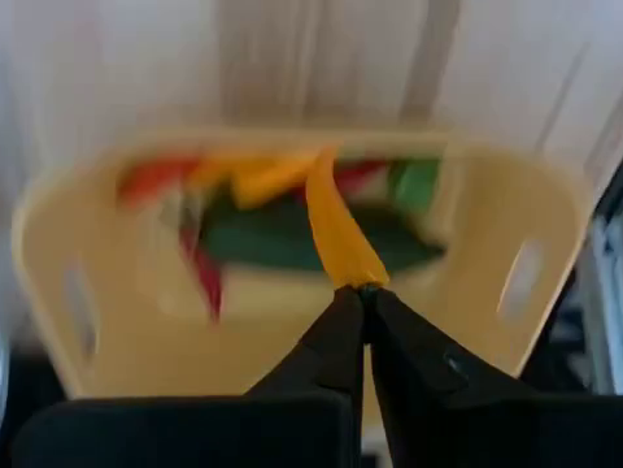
- Report the depth value at the spot at pixel [531, 198]. Answer in a sentence.
- The estimated depth of the spot at pixel [531, 198] from the camera is 176 millimetres.
- Report the depth value at the orange chilli at [336, 234]. Answer in a sentence.
- The estimated depth of the orange chilli at [336, 234] from the camera is 119 millimetres.
- Report the depth value at the spot at pixel [288, 53]. Answer in a sentence.
- The estimated depth of the spot at pixel [288, 53] from the camera is 186 millimetres.
- Report the depth value at the spot at pixel [273, 98]. Answer in a sentence.
- The estimated depth of the spot at pixel [273, 98] from the camera is 196 millimetres.
- Report the depth value at the spot at pixel [484, 117]. Answer in a sentence.
- The estimated depth of the spot at pixel [484, 117] from the camera is 214 millimetres.
- Report the depth value at the spot at pixel [339, 124]. Answer in a sentence.
- The estimated depth of the spot at pixel [339, 124] from the camera is 205 millimetres.
- In three-dimensional space, how far apart are the orange chilli at [336, 234] and the spot at pixel [484, 117]? Answer in a sentence.
- Measured in 3D, the distance from the orange chilli at [336, 234] to the spot at pixel [484, 117] is 140 millimetres.
- In this picture, how far from the camera is the spot at pixel [510, 168]? Answer in a sentence.
- The scene depth at the spot at pixel [510, 168] is 179 millimetres.
